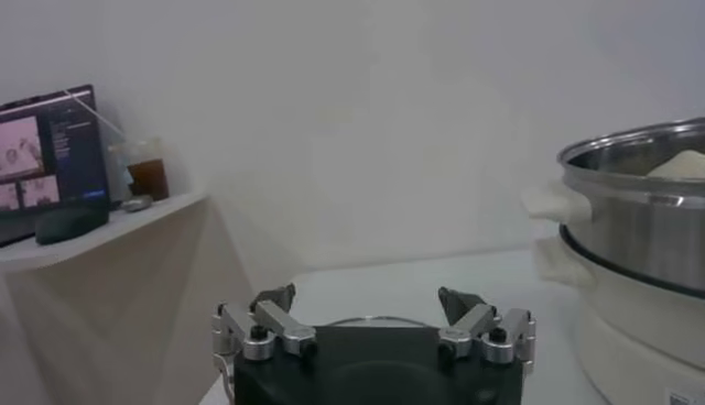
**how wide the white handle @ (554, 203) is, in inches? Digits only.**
2.2

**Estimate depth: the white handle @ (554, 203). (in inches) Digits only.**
11.7

